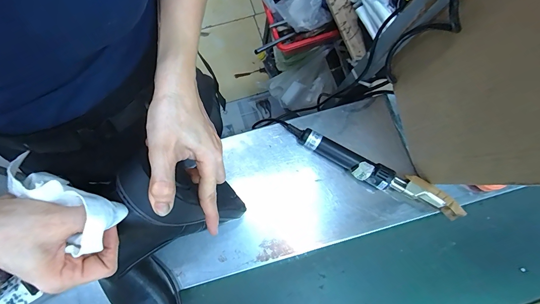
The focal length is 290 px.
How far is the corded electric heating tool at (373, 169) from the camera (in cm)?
50.7
